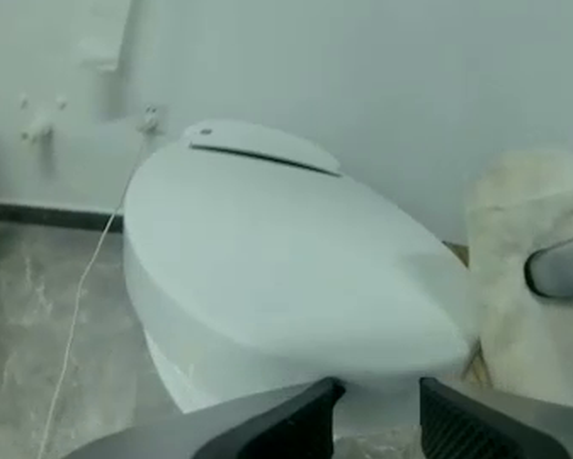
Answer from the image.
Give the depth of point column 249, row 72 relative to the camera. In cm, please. The distance between the lens and point column 249, row 72 is 63.9 centimeters.
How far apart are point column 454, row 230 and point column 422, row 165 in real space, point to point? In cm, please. The distance separating point column 454, row 230 and point column 422, row 165 is roughly 47.1 centimeters.
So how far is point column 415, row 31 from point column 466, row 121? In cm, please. Going straight from point column 415, row 31 to point column 466, row 121 covers 36.5 centimeters.
